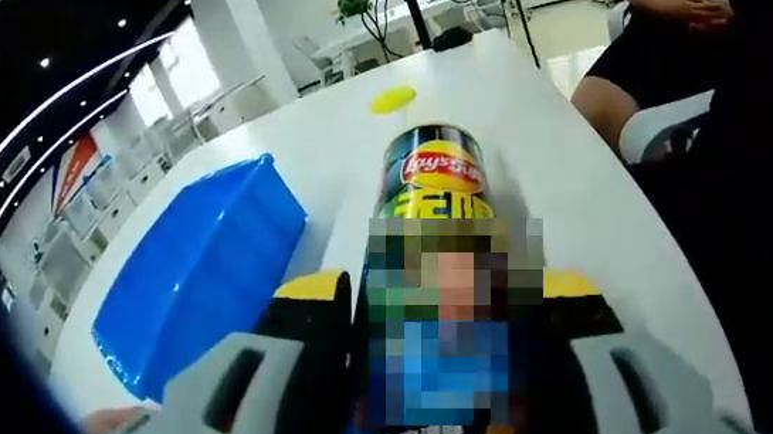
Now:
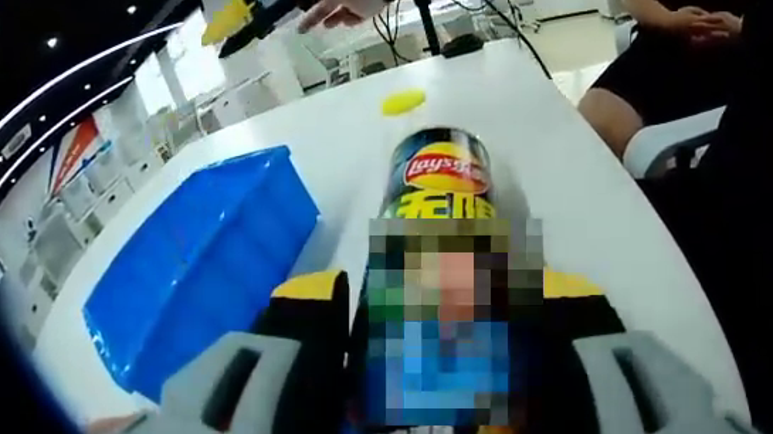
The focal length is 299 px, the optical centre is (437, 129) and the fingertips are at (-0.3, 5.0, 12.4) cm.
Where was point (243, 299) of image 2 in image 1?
[239, 304]
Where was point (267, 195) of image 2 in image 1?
[255, 202]
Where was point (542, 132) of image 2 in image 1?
[535, 125]
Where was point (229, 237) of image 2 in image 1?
[223, 245]
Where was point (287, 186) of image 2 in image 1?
[273, 193]
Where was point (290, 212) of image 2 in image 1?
[278, 217]
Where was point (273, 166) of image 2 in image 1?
[258, 175]
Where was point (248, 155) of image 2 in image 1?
[237, 165]
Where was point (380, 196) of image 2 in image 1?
[374, 197]
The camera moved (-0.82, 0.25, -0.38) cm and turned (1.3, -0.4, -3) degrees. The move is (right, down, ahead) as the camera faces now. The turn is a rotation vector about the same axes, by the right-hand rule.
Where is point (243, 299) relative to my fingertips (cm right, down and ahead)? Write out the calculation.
Match in image 1: (239, 304)
Lens distortion: too large to triangulate
Depth by eye ≈ 14.0 cm
Right of the camera ≈ -12.7 cm
Down from the camera ≈ 11.1 cm
From the fingertips = (right, down, depth) - fingertips = (-12.7, 11.1, 14.0) - (-0.3, 5.0, 12.4) = (-12.4, 6.1, 1.6) cm
Would the fingertips close on that exact spot? no
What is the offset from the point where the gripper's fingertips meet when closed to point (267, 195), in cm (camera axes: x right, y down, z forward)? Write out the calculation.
Match in image 1: (255, 202)
Lens distortion: too large to triangulate
Depth by eye ≈ 19.6 cm
Right of the camera ≈ -12.9 cm
Down from the camera ≈ 4.9 cm
From the fingertips = (right, down, depth) - fingertips = (-12.9, 4.9, 19.6) - (-0.3, 5.0, 12.4) = (-12.6, -0.1, 7.2) cm
Would the fingertips close on that exact spot? no
